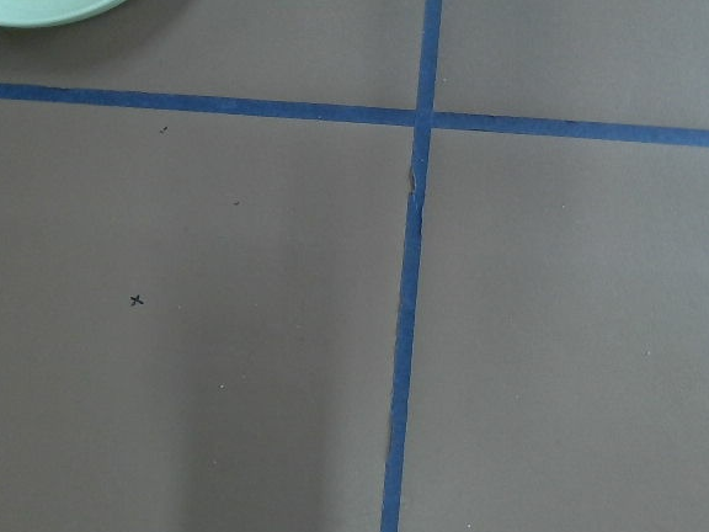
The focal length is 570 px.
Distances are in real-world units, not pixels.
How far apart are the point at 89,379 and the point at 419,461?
0.22 meters

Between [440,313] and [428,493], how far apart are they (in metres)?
0.11

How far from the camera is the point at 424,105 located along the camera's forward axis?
368 millimetres

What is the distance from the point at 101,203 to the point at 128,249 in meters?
0.04

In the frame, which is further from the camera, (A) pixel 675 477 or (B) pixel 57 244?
(B) pixel 57 244

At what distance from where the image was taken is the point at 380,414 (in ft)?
1.19

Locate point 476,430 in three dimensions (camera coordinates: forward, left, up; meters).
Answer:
(0.358, -0.078, -0.104)

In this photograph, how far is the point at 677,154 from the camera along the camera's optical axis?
0.36 metres

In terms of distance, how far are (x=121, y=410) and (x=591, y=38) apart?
388mm

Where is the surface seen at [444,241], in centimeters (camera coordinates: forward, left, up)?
(36.4, -5.8, 1.5)

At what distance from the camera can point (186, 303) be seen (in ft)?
1.23

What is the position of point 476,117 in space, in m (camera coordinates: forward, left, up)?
(0.366, -0.079, 0.095)

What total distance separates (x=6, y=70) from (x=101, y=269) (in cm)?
14.9

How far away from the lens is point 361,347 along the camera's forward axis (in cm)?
36.5

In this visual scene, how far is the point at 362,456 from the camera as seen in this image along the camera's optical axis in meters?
0.36

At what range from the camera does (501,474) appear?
0.36 m

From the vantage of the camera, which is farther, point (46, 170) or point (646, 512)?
point (46, 170)

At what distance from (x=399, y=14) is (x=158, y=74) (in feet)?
0.54

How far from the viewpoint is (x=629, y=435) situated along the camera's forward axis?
353 mm

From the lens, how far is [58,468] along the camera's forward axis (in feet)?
1.23
